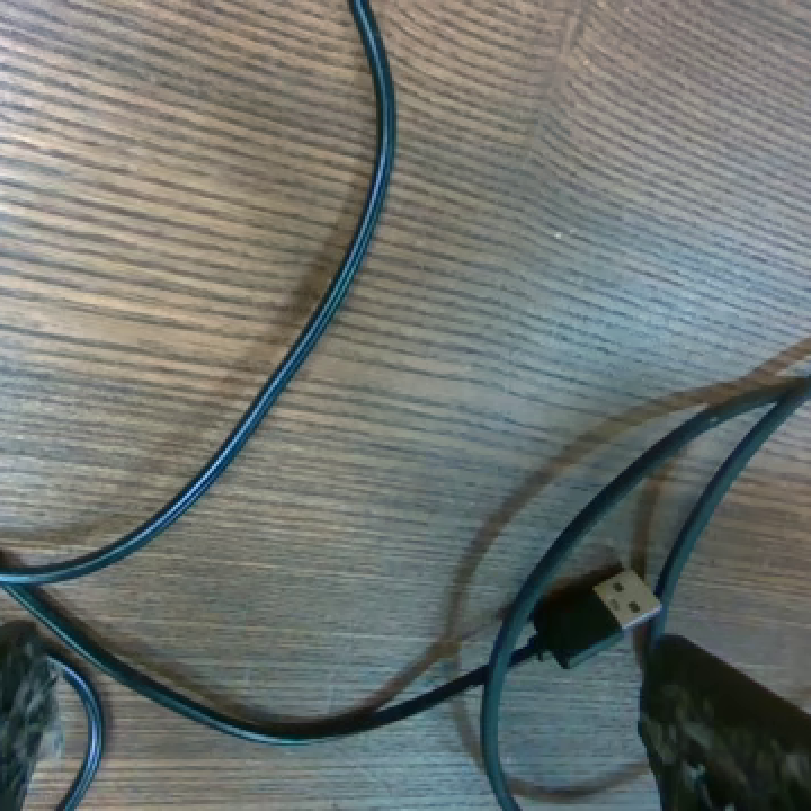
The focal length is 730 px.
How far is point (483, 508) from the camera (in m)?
0.16
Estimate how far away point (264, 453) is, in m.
0.14
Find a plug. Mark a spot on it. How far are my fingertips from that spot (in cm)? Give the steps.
Where the fingertips would meet: at (348, 666), depth ≈ 9.5 cm
Plug: at (586, 618), depth ≈ 17.2 cm
Ahead = object depth - fingertip depth = 17.2 - 9.5 = 7.7 cm
Right of the fingertips ≈ 5.5 cm
Down from the fingertips ≈ 1.6 cm
Total distance = √(ahead² + right² + down²) = √(7.7² + 5.5² + 1.6²) = 9.6 cm
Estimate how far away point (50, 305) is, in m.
0.12
